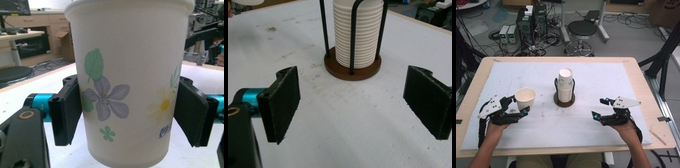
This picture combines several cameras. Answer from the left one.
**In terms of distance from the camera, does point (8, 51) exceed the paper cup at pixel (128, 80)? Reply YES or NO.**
YES

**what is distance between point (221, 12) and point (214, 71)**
24.7 centimeters

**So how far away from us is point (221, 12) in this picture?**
31.6 centimeters

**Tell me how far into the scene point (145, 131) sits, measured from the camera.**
7.8 centimeters

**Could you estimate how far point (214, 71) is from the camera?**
50.7 centimeters

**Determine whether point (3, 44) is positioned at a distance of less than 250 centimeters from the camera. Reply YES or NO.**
YES

